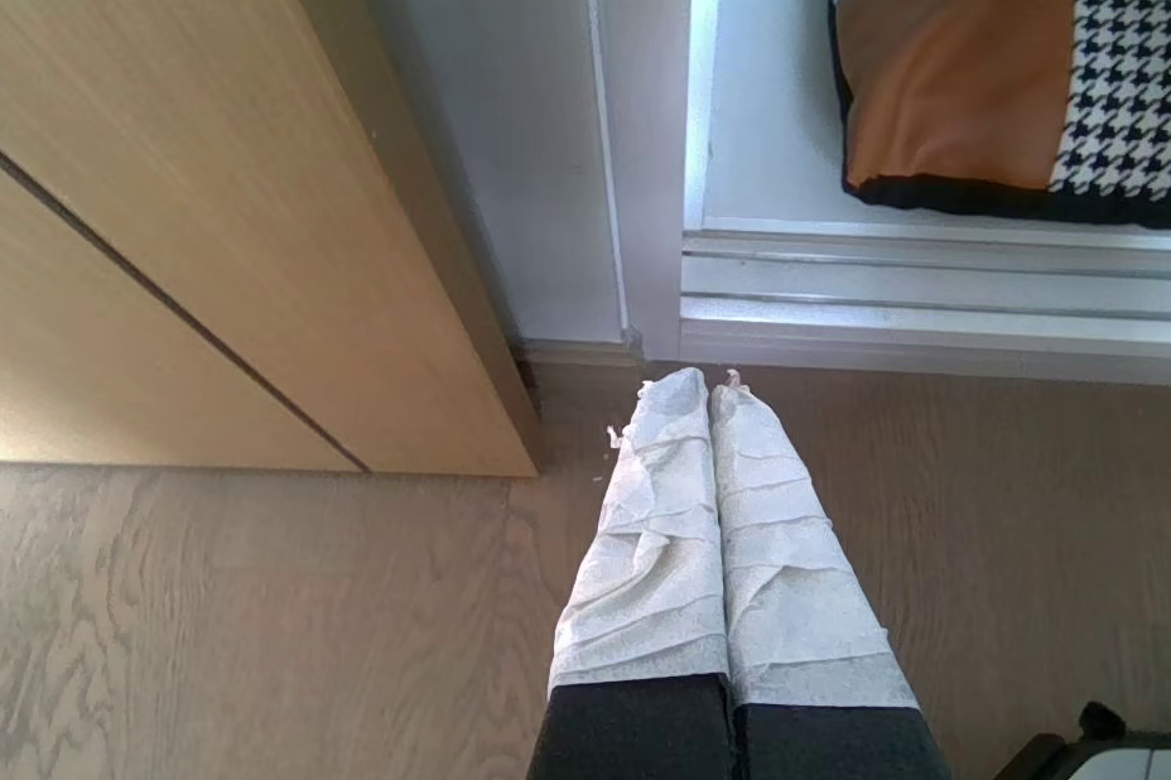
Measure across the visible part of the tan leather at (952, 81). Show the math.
Physical size ≈ 17.0 cm
Edges: (848, 81), (1069, 81)
Size in the image = 1069 − 848 = 221 px
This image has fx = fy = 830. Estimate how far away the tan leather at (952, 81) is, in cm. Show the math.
Distance = focal length × physical size / size in the image = 830 × 17.0 / 221 = 63.8 cm
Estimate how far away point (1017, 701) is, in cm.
69.0
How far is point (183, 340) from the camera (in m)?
0.485
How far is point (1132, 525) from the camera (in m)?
0.736
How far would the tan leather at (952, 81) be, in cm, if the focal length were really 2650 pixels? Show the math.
Distance = focal length × physical size / size in the image = 2650 × 17.0 / 221 = 203.8 cm
